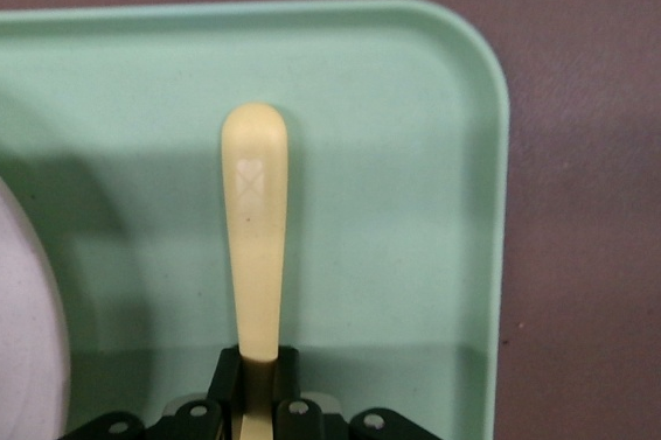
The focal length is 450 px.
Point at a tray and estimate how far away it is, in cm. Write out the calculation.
Position in the image: (96, 110)
Edges: (201, 389), (212, 4)
Size in the image = √((212 - 201)² + (389 - 4)²) = 385 px
Physical size ≈ 12.8 cm
Depth = focal length · physical size / size in the image = 450 · 12.8 / 385 = 15.0 cm
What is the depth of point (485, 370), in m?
0.147
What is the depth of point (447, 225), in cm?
14.5
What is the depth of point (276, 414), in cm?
12.0
